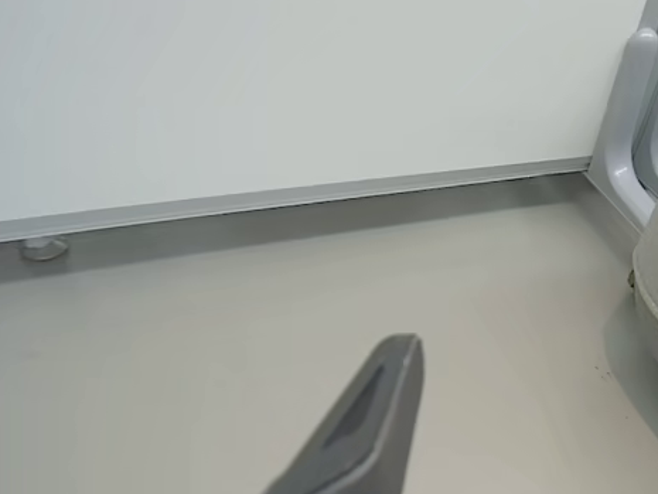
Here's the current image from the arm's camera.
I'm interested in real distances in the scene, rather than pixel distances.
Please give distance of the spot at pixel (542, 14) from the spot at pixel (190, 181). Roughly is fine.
~39 centimeters

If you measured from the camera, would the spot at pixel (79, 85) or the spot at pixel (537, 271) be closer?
The nearer one is the spot at pixel (79, 85).

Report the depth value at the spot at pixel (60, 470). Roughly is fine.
59 centimeters.

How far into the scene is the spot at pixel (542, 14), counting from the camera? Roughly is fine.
The spot at pixel (542, 14) sits about 72 centimeters away.

